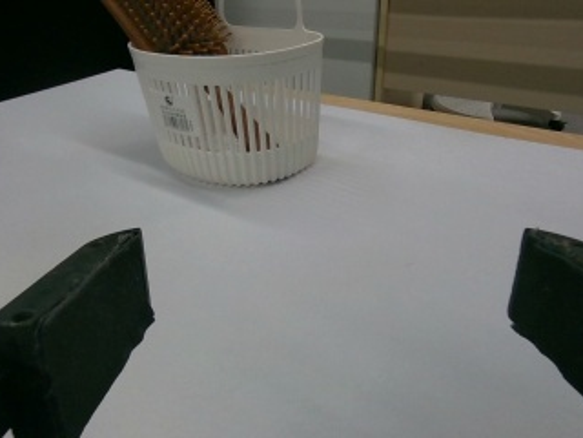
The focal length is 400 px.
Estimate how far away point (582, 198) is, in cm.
28.4
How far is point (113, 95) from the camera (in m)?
0.541
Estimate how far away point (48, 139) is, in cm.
42.1
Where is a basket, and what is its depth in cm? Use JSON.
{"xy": [232, 104], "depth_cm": 27.6}
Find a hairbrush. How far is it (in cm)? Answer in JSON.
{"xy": [170, 26], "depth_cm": 31.7}
